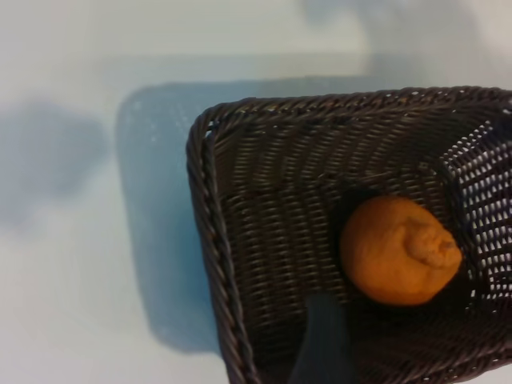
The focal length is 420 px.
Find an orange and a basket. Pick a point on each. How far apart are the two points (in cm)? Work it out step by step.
Orange: pixel (401, 256), depth ≈ 25.6 cm
Basket: pixel (282, 168), depth ≈ 27.7 cm
Offset across the image ≈ 9.0 cm
Depth offset = 27.7 - 25.6 = 2.1 cm
Total distance = √(offset across the image² + depth offset²) = √(9.0² + 2.1²) = 9.2 cm
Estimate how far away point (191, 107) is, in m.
0.28
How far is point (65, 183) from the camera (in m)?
0.24
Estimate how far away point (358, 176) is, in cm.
30.8
